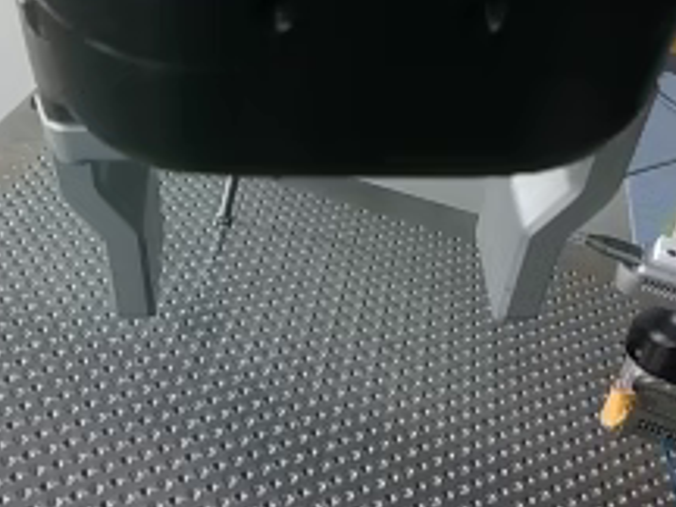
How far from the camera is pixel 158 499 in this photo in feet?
1.992

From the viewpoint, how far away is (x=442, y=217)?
1020 mm

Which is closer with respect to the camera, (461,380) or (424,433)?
(424,433)

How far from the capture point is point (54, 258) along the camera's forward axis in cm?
78.1

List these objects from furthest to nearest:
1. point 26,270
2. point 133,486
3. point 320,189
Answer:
point 320,189 > point 26,270 > point 133,486

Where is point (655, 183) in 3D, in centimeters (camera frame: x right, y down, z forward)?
(37.0, -8.3, 115.0)

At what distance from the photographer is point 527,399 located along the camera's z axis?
799 mm

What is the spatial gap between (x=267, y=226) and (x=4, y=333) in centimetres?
29.7

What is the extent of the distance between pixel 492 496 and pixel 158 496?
0.243m

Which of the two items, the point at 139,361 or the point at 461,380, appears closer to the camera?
the point at 139,361

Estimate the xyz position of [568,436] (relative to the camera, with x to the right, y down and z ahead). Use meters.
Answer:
(0.181, 0.145, 0.774)

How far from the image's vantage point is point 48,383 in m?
0.662

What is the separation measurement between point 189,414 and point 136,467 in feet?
0.216

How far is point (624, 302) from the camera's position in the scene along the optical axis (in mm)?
972

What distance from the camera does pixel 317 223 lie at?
0.939 m

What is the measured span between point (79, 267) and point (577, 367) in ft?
1.440

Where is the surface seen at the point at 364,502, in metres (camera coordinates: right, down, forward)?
(0.018, 0.170, 0.655)

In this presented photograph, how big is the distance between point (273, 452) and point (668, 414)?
27.1 cm

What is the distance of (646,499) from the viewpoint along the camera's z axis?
2.423 feet

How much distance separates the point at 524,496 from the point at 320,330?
0.209 m

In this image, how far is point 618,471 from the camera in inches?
29.81

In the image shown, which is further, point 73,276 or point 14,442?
point 73,276

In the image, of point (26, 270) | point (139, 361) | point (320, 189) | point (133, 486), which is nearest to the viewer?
point (133, 486)
